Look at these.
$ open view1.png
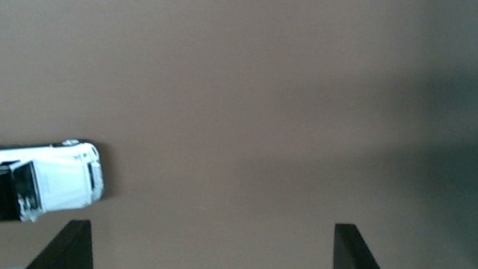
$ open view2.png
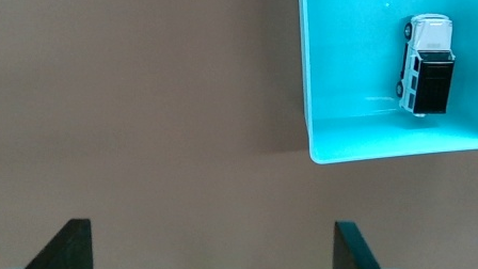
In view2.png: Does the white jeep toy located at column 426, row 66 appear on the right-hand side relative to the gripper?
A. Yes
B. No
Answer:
A
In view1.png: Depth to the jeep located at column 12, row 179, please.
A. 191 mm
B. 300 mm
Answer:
B
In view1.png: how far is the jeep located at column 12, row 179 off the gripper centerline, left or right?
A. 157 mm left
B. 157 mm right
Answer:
A
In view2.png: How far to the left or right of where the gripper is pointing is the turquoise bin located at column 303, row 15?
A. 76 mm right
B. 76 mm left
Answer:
A
